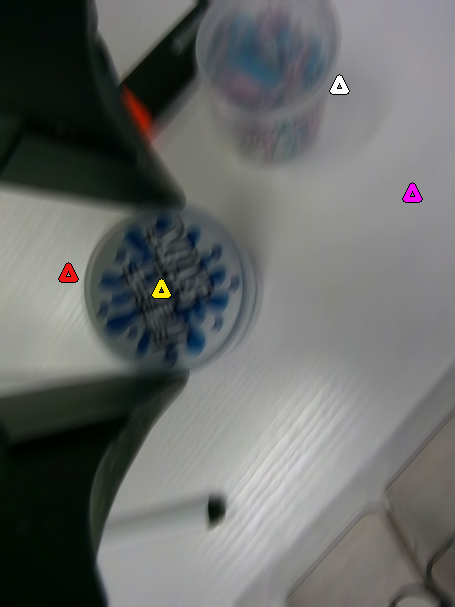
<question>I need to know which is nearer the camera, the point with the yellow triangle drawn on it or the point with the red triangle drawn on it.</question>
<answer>The point with the yellow triangle drawn on it.</answer>
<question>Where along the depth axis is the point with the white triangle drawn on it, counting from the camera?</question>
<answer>Approximately 0.198 metres.</answer>
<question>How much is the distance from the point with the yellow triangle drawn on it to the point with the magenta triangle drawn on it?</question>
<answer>Approximately 0.142 metres.</answer>
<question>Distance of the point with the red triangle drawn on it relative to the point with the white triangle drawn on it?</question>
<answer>Approximately 0.183 metres.</answer>
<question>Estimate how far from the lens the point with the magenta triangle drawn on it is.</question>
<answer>Approximately 0.192 metres.</answer>
